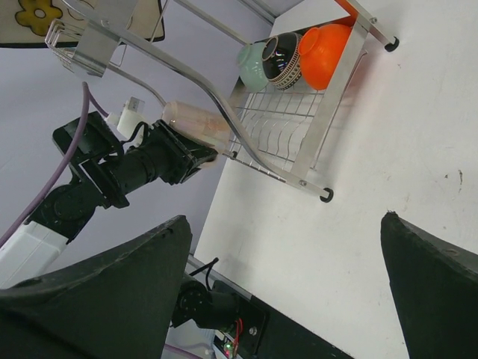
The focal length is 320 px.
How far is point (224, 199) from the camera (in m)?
0.780
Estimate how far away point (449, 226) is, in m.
0.348
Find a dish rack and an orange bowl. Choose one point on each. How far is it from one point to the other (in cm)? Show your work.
Dish rack: at (278, 120), depth ≈ 62.1 cm
Orange bowl: at (323, 43), depth ≈ 48.3 cm
Gap across the image ≈ 11.3 cm
Depth gap = 62.1 − 48.3 = 13.8 cm
Straight-line distance = √(gap across the image² + depth gap²) = √(11.3² + 13.8²) = 17.8 cm
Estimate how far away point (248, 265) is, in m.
0.613
